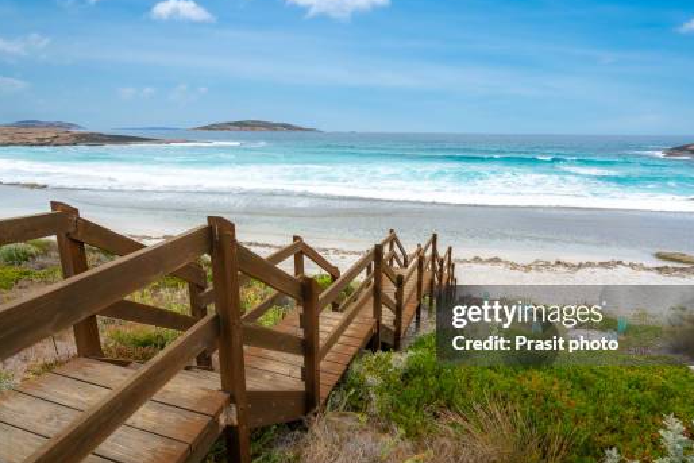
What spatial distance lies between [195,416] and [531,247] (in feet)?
50.0

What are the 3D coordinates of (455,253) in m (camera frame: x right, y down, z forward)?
(3.72, 0.74, 15.41)

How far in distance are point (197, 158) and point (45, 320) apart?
5669 centimetres

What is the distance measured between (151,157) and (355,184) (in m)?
33.9

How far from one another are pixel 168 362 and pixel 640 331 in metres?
8.23

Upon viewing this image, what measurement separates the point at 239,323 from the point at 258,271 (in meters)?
0.36

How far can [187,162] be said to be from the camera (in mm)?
48969

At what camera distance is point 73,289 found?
5.51ft

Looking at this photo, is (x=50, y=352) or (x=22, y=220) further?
(x=50, y=352)

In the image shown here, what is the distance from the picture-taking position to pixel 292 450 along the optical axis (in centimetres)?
336

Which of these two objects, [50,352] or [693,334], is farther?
[693,334]

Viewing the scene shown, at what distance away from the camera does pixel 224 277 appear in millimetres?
2477

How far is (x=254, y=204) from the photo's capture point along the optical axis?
24.6m

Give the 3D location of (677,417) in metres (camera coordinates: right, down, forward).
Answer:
(2.84, 1.60, 3.81)

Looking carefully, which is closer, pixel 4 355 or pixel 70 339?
pixel 4 355

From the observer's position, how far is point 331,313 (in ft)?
19.8

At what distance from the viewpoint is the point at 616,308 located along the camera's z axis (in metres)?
10.2

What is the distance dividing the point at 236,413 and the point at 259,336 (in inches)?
19.1

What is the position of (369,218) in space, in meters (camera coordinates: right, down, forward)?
(1.05, -0.63, 21.15)

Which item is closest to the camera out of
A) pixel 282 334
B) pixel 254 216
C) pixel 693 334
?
pixel 282 334

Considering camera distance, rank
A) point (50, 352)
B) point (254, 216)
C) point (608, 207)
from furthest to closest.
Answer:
1. point (608, 207)
2. point (254, 216)
3. point (50, 352)

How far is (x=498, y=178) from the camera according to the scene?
3771cm

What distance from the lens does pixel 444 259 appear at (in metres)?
11.7
